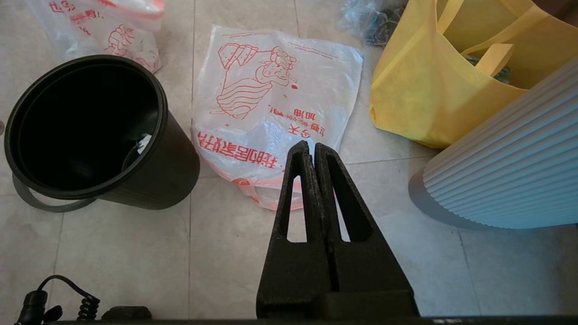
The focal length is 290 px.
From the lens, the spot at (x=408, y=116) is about 59.1 cm away.
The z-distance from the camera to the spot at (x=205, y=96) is 67.8 cm.
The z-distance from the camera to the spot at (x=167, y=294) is 59.2 cm.
